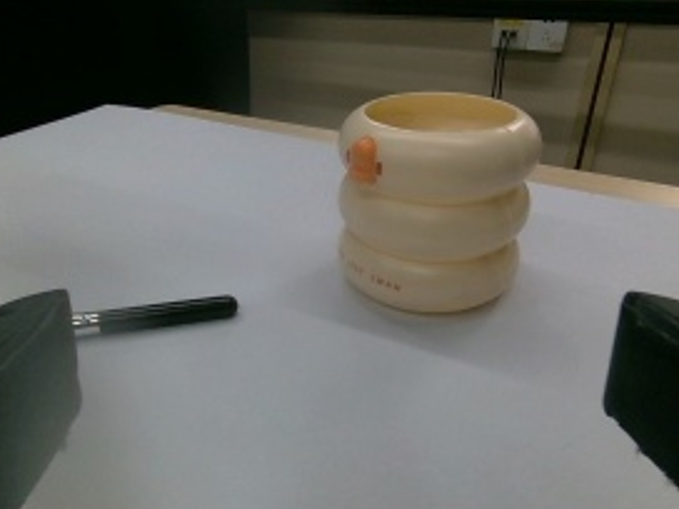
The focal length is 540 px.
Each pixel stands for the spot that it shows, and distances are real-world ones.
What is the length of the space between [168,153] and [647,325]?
1.674 feet

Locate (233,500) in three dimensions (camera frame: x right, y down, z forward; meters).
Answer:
(-0.039, 0.091, 0.195)

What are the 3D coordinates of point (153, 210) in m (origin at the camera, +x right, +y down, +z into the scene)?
(-0.146, -0.034, 0.415)

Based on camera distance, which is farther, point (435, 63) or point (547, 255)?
point (435, 63)

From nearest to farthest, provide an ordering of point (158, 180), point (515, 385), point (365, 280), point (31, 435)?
1. point (31, 435)
2. point (515, 385)
3. point (365, 280)
4. point (158, 180)

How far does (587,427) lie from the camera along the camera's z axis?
23.1cm

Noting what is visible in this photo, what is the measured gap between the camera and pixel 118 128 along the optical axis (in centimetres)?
60.8

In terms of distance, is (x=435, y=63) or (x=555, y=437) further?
(x=435, y=63)

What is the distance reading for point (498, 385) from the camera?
0.252 meters

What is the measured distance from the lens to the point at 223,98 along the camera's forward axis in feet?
4.615

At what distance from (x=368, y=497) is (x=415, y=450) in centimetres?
3.1

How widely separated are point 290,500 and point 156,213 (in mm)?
276

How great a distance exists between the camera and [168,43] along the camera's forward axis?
1179 mm

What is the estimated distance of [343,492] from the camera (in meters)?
0.200

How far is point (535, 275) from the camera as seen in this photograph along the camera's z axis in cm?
33.6

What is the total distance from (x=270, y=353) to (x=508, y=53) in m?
1.408

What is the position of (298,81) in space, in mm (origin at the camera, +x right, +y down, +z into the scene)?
(-139, -570, 1792)

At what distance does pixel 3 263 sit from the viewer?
1.123ft

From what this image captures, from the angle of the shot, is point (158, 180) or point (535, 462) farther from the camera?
point (158, 180)

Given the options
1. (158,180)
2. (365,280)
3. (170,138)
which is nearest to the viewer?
(365,280)

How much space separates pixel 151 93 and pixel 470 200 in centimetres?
107.0

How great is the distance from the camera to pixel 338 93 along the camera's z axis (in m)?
1.742

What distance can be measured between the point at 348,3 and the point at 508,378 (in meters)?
1.160
